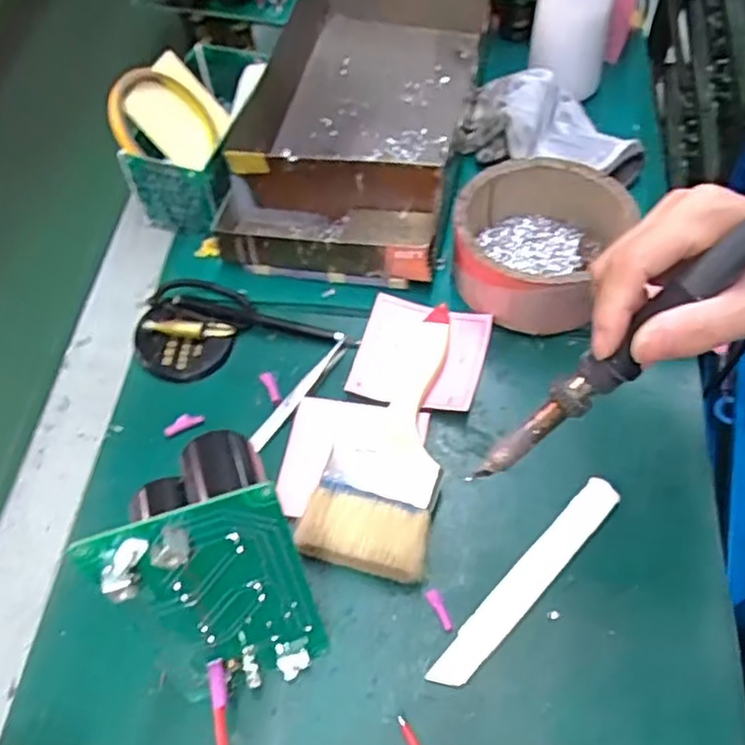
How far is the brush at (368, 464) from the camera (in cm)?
43.2
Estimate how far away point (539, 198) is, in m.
0.457
